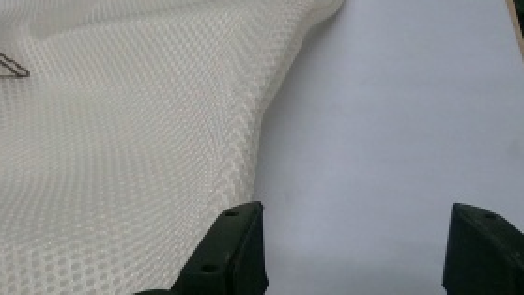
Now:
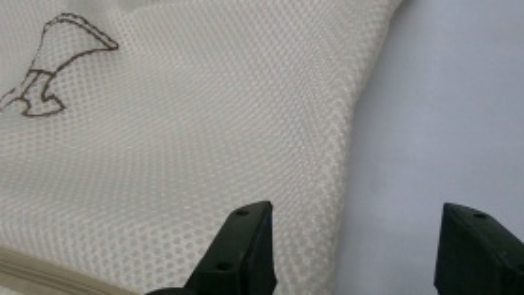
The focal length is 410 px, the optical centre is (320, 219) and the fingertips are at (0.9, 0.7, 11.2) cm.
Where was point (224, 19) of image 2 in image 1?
[138, 42]
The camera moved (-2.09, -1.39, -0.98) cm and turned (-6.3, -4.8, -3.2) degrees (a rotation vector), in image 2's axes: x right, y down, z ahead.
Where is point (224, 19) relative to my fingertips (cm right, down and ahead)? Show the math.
In image 1: (138, 42)
Lens distortion: small
Without the rotation = (138, 42) rotated by (6.3, 4.8, 3.2) degrees = (180, -17)
Disparity in x = 180 - 224 = -44 px
Pixels from centre = 180 - 320 = -140 px
Depth = (focal length · move right - pixels from centre · move ahead) / disparity = (410 · (-2.09) - (-140) · (-0.98)) / (-44) = (-856.9 - 137.2) / (-44) = -994.1 / (-44) = 22.6 cm
Right of the camera = (x - centre x) · depth / focal length = (224 - 320) · 22.6 / 410 = -5.3 cm
Down from the camera = (y - centre y) · depth / focal length = (19 - 219) · 22.6 / 410 = -11.0 cm
From the fingertips = (right, down, depth) - fingertips = (-5.3, -11.0, 22.6) - (0.9, 0.7, 11.2) = (-6.2, -11.7, 11.4) cm
Between the fingers? no
